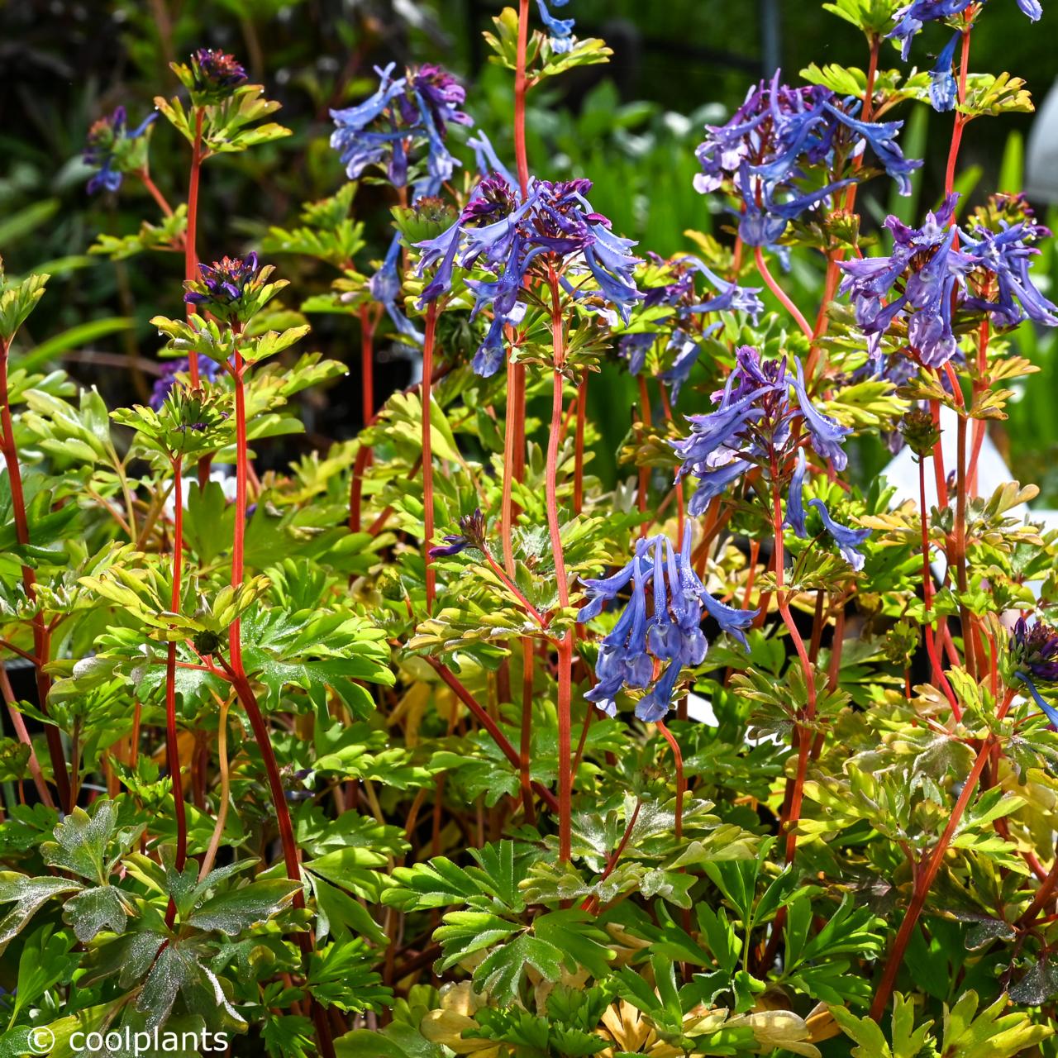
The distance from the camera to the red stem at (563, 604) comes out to 27.6 inches.
